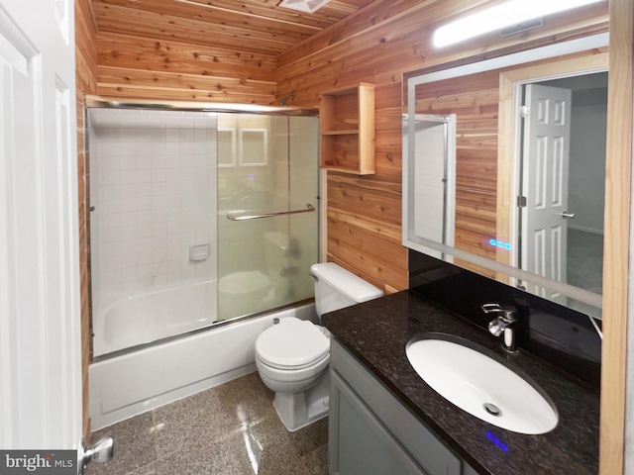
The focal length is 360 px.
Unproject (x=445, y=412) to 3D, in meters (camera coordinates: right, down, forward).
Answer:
(0.36, 0.50, 1.01)

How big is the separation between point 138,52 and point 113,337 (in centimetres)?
200

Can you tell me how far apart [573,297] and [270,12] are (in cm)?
214

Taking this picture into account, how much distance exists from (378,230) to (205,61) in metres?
1.95

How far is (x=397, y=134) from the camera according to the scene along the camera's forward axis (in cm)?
183

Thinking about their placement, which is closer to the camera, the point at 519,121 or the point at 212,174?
the point at 519,121

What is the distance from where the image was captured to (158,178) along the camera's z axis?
2684mm

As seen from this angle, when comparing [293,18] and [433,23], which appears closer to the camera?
[433,23]

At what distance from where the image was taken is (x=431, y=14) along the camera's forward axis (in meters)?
1.57

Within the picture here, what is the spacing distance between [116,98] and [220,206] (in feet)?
3.02

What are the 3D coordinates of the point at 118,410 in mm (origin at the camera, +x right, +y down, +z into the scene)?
(-1143, 995, 2045)

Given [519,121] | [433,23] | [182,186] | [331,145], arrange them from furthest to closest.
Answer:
[182,186] > [331,145] > [433,23] > [519,121]

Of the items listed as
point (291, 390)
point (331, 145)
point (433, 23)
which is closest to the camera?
point (433, 23)

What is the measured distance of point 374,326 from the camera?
4.86 ft

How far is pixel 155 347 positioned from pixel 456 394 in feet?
5.64

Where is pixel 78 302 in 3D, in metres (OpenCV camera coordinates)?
(-0.52, 0.14, 0.78)

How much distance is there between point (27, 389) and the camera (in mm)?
375

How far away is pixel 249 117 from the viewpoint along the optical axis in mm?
2488

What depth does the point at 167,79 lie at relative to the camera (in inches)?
105

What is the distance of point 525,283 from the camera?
1281 millimetres

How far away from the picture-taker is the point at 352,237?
2283 mm

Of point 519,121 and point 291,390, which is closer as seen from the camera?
point 519,121

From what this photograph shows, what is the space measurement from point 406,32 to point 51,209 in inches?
68.2
